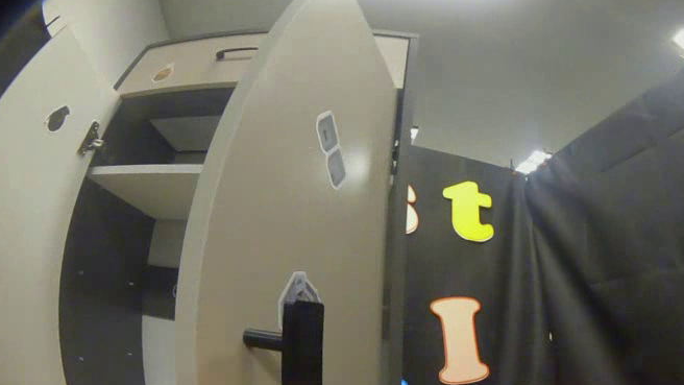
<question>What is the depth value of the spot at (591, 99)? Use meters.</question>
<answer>1.46 meters</answer>
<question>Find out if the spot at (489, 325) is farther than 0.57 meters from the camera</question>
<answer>yes</answer>
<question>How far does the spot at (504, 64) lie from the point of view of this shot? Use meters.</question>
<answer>1.54 meters</answer>
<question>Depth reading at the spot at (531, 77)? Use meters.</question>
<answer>1.53 meters</answer>
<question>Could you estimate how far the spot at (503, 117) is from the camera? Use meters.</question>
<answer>1.69 meters</answer>
